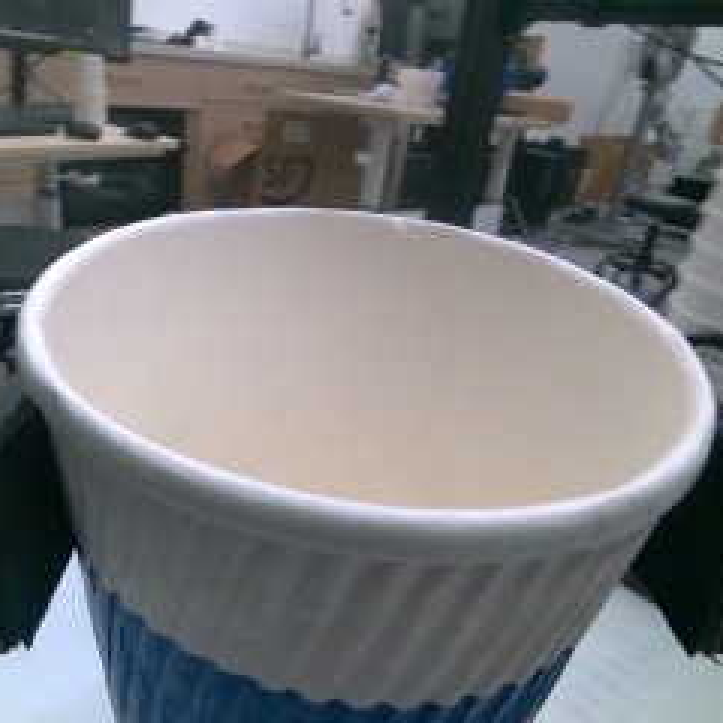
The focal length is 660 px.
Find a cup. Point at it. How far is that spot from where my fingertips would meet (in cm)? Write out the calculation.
Where the fingertips would meet: pixel (330, 404), depth ≈ 11.4 cm
Cup: pixel (408, 369), depth ≈ 9.9 cm
Ahead = object depth - fingertip depth = 9.9 - 11.4 = -1.5 cm
Right of the fingertips ≈ 1.1 cm
Down from the fingertips ≈ -0.6 cm
Straight-line distance = sqrt(ahead^2 + right^2 + down^2) = sqrt((-1.5)^2 + 1.1^2 + (-0.6)^2) = 2.0 cm
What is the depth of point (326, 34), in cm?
348.5
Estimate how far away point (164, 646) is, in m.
0.06
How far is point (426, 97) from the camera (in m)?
2.24
